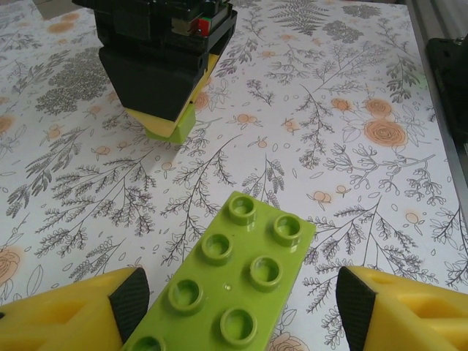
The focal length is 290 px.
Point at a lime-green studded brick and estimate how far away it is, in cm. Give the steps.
Pixel: (221, 303)
Opposite edges: (183, 262), (274, 326)
Span in pixels = sqrt((274 - 183)^2 + (326 - 262)^2) = 111 px
True span ≈ 2.9 cm
Distance = focal length * true span / span in pixels = 290 * 2.9 / 111 = 7.6 cm
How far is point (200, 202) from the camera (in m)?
0.227
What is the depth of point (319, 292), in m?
0.181
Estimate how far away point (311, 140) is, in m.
0.270
